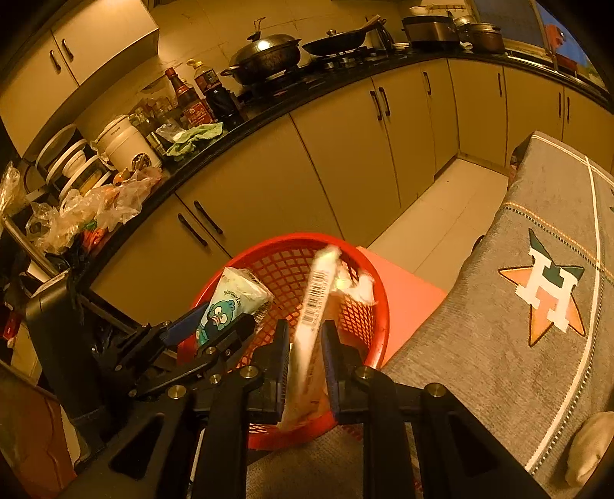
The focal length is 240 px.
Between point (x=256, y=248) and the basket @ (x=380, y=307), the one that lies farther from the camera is point (x=256, y=248).
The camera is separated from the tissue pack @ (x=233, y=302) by 18 cm.
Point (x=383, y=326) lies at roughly 15 cm from the camera.
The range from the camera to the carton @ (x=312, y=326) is 13 cm.
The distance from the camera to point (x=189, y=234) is 61 cm.
